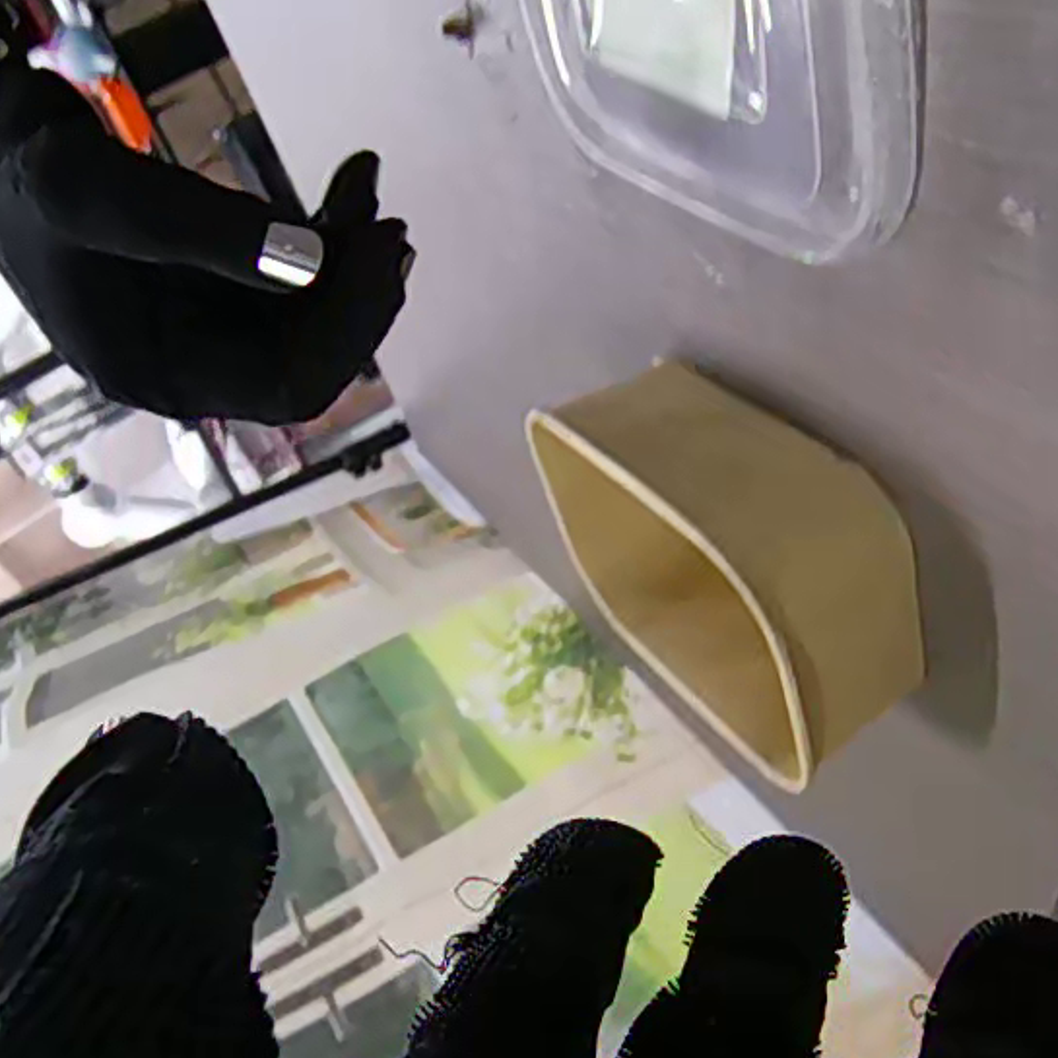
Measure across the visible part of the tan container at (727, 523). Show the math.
Real span: about 15.1 cm
Edges: (601, 393), (883, 711)
Span in pixels = sqrt((883 - 601)^2 + (711 - 393)^2) = 425 px
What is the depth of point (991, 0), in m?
0.197
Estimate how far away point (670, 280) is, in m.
0.376
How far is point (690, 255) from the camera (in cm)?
35.5
